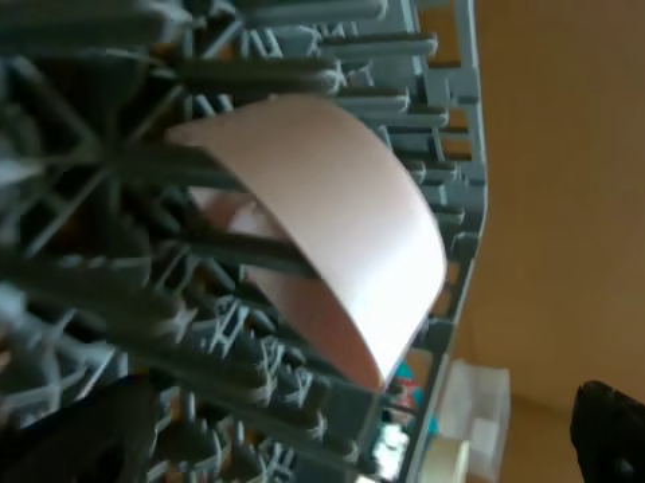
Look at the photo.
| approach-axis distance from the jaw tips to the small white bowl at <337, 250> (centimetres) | 4.2 |
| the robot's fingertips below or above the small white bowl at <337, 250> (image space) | below |
